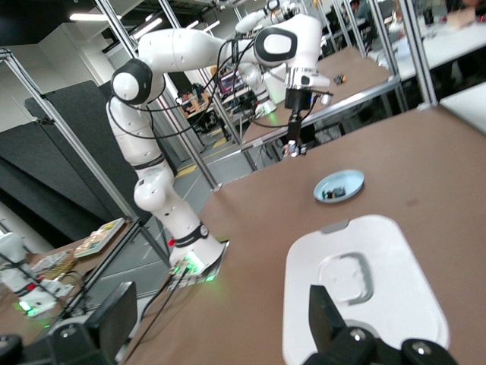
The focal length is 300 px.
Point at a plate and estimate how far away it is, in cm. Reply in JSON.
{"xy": [348, 179], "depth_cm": 107.7}
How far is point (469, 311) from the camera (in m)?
0.529
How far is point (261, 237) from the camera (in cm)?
105.6
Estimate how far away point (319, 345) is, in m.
0.129
